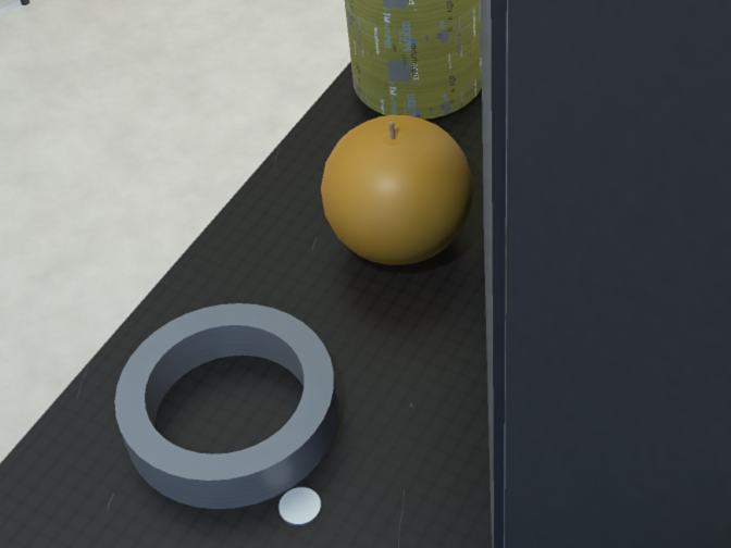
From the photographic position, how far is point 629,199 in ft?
1.027

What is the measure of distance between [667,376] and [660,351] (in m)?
0.012

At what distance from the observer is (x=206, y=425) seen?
2.039 ft

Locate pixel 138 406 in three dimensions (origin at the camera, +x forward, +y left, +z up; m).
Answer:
(0.602, 0.106, -0.062)

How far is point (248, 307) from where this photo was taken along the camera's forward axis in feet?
2.094

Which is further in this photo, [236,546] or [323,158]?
[323,158]

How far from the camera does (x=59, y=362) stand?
160.1 cm

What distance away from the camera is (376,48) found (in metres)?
0.720

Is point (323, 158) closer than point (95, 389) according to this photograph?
No

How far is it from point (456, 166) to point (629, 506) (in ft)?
0.868

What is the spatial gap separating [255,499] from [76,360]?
106.0 centimetres

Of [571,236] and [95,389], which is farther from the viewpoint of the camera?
[95,389]

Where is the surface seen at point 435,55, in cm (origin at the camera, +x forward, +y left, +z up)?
(71.7, -3.9, 12.2)

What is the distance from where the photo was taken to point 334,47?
1.982 meters

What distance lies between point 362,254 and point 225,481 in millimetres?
147

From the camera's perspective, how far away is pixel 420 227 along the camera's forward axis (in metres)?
0.637

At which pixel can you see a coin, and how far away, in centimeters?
(299, 506), 58.4 centimeters

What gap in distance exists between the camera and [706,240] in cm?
32.3
